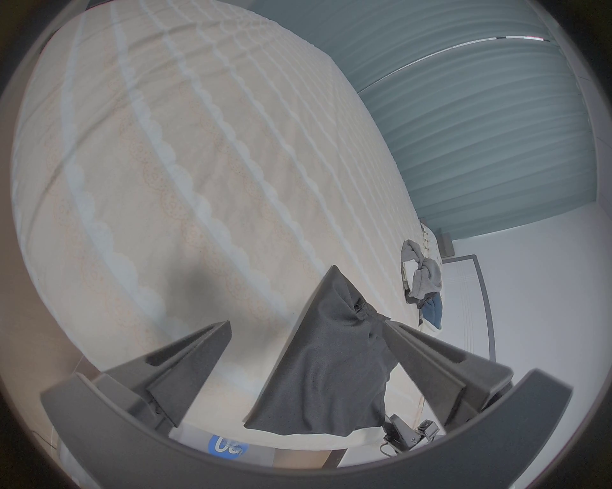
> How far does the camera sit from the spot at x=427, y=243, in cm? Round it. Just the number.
108
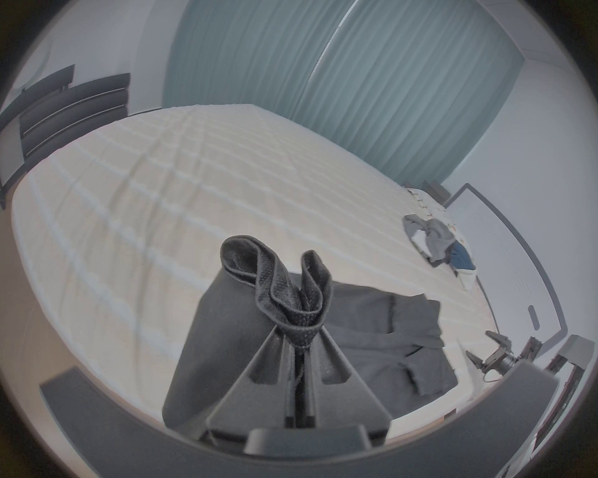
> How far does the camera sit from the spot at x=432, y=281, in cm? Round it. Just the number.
41
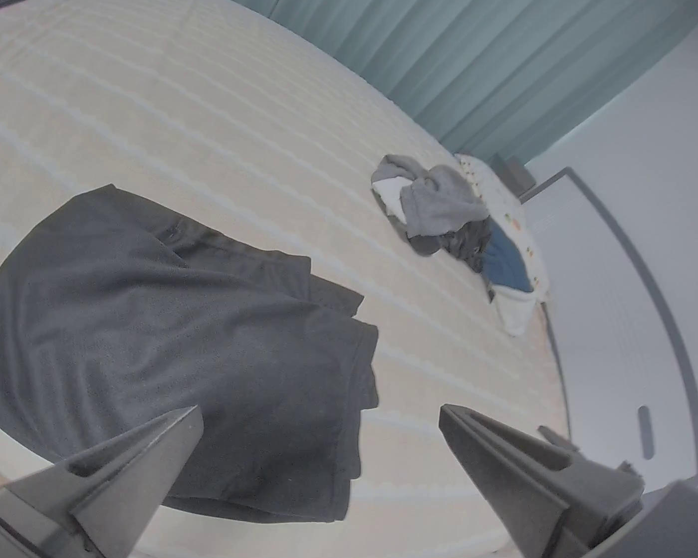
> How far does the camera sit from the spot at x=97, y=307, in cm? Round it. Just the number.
13
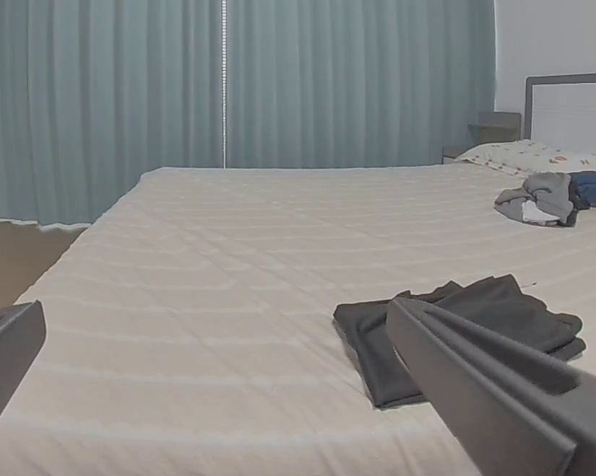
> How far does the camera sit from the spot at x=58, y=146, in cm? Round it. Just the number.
171
